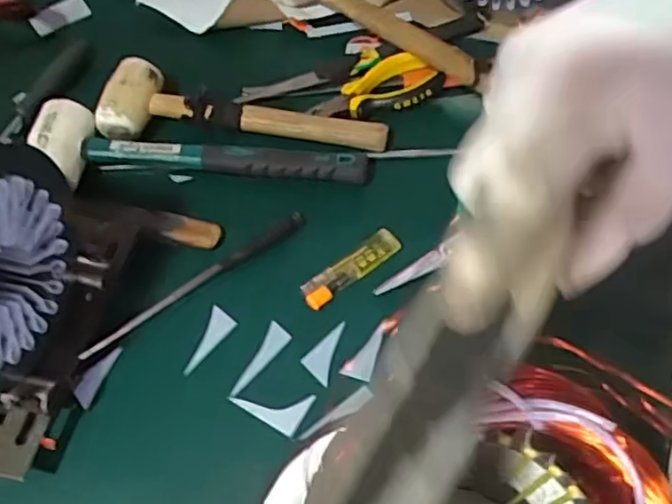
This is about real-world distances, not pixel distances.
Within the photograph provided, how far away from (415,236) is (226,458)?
0.734 ft

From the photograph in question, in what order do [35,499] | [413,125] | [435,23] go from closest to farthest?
1. [35,499]
2. [413,125]
3. [435,23]

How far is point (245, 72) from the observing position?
26.77 inches

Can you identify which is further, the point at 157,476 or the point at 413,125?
the point at 413,125

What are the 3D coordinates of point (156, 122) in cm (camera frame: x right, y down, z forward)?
(-16.4, -11.8, 57.9)

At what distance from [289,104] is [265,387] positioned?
0.917 feet

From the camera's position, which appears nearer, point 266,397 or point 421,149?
point 266,397

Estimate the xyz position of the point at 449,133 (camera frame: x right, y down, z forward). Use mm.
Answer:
(101, -106, 569)

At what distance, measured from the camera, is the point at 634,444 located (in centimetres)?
24.5

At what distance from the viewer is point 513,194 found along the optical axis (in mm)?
183

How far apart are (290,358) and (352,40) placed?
35.4cm

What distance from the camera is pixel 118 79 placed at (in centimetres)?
56.7

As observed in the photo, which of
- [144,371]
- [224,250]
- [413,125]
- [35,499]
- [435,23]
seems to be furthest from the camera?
[435,23]

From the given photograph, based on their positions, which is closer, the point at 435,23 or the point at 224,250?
the point at 224,250

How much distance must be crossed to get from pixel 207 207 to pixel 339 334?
0.163 metres

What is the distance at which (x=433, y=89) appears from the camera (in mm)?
583

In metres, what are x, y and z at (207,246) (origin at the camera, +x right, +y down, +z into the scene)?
(-0.104, -0.005, 0.517)

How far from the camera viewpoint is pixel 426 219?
1.734ft

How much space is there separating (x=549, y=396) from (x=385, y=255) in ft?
0.850

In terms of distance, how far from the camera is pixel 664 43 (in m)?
0.207

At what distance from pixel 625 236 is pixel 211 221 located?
376 mm

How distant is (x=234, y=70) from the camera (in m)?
0.676

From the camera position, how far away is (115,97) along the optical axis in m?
0.555
